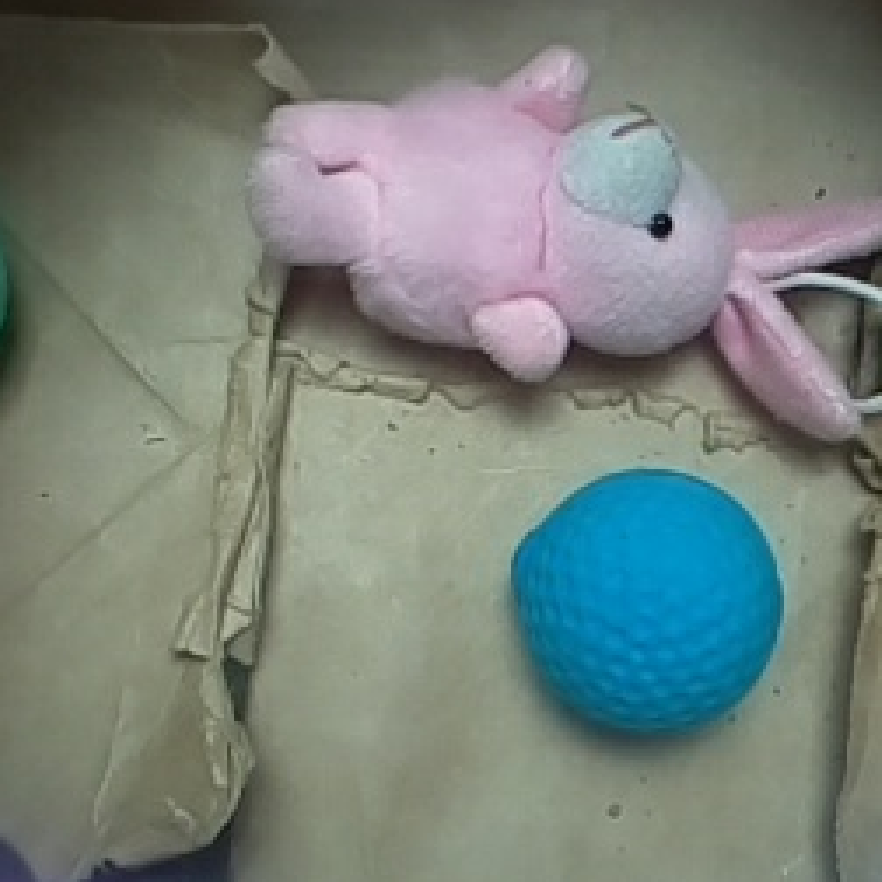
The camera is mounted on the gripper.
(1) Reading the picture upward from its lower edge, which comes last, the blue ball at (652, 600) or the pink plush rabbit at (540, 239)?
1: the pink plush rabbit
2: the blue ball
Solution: 1
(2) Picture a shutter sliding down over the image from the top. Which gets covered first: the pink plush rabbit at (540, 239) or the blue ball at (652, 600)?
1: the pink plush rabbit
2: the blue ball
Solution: 1
